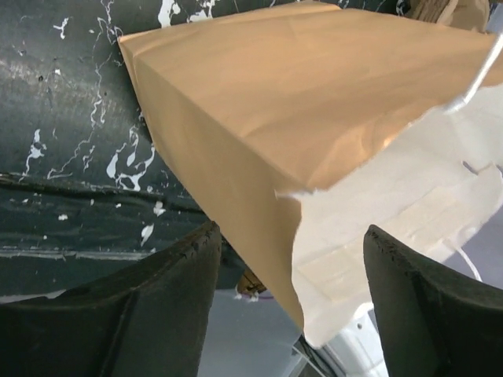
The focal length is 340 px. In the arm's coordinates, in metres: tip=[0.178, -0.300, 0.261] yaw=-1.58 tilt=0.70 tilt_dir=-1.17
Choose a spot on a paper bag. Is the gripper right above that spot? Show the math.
Paper bag: pixel (291, 92)
Spot straight below the gripper: (226, 175)
Gap right in the picture ≈ 0.040 m
Gap up in the picture ≈ 0.039 m
Picture right, in the arm's axes = (cos(yaw), sin(yaw)) = (cos(-1.58), sin(-1.58)) = (-0.009, -1.000)
Picture up, in the arm's axes = (-sin(yaw), cos(yaw)) = (1.000, -0.009)
Move = gap right × picture right + gap up × picture up = 0.040 × (-0.009, -1.000) + 0.039 × (1.000, -0.009) = (0.039, -0.040) m
Goal = tip + move = (0.178, -0.300) + (0.039, -0.040) = (0.217, -0.340) m
Length of the move = √(0.039² + (-0.040)²) = 0.056 m
Lined up (within 0.02 m)? 0.056 ≥ 0.02, so no
